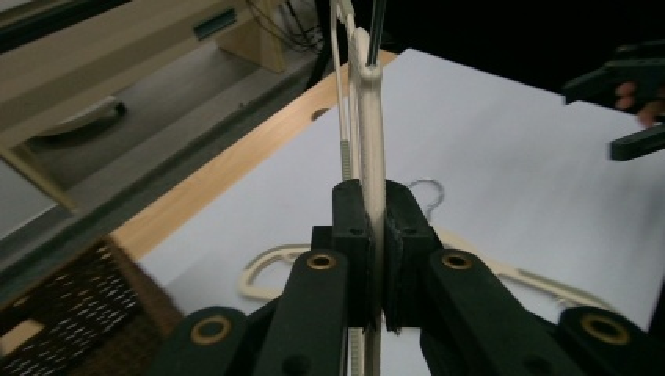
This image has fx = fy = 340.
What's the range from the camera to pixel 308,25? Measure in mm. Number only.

2022

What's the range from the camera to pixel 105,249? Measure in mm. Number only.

329

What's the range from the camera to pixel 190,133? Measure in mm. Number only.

1599

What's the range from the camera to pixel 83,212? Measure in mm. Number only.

1352

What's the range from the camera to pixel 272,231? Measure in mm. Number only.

452

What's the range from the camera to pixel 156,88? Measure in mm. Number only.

1882

